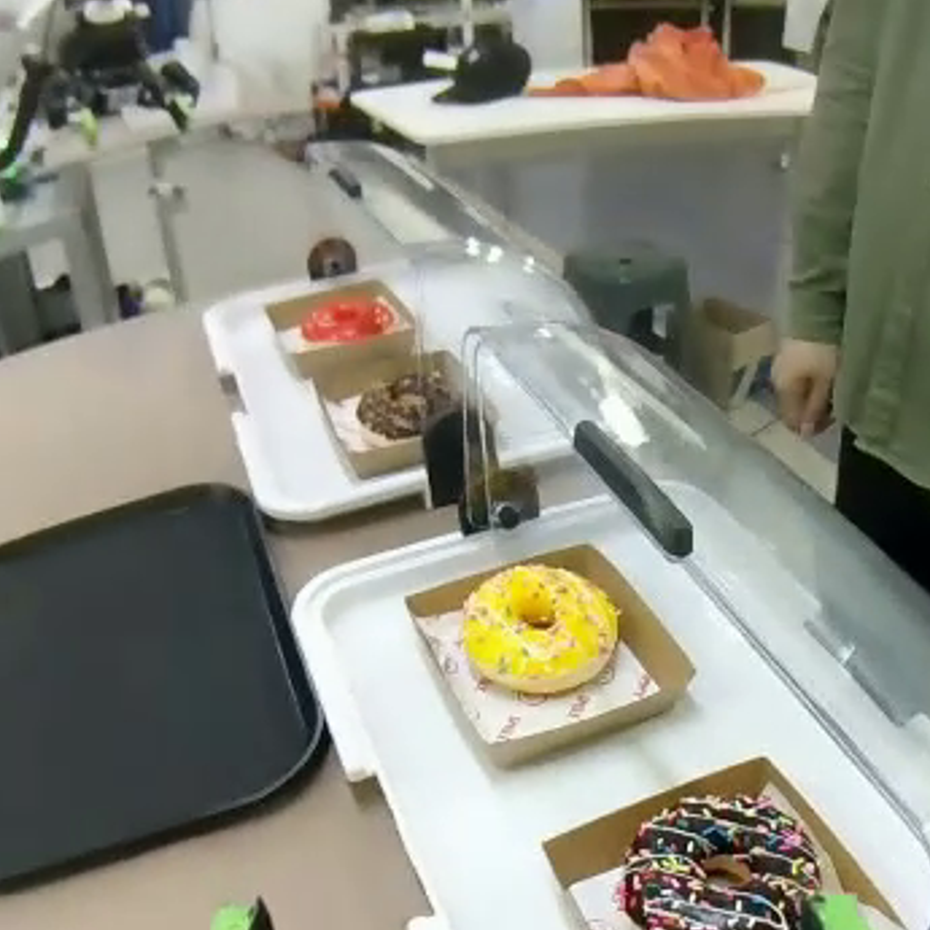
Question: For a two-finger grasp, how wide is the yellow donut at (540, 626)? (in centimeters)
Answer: 8.9 centimeters wide.

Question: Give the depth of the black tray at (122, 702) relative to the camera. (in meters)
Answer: The black tray at (122, 702) sits about 0.574 meters away.

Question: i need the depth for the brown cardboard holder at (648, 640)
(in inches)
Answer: Around 23.1 inches.

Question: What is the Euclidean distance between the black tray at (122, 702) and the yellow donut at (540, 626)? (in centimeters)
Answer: About 27.5 centimeters.

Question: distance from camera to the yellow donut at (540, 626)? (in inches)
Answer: I'd estimate 23.4 inches.

